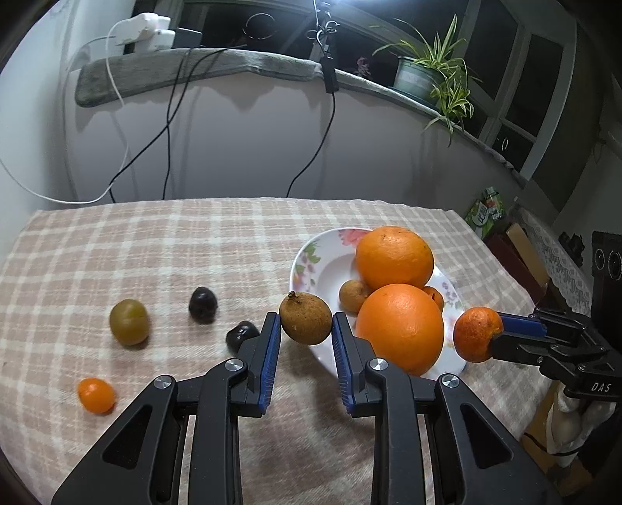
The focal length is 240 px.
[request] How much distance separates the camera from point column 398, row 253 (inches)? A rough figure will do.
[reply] The depth is 7 in.
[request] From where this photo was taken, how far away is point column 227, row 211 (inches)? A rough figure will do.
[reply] It's about 11 in away.
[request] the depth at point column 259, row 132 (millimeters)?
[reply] It's roughly 381 mm from the lens.
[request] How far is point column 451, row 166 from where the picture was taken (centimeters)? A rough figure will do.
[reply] Its depth is about 57 cm.
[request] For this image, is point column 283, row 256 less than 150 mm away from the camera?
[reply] no
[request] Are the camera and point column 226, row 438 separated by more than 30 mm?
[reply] yes
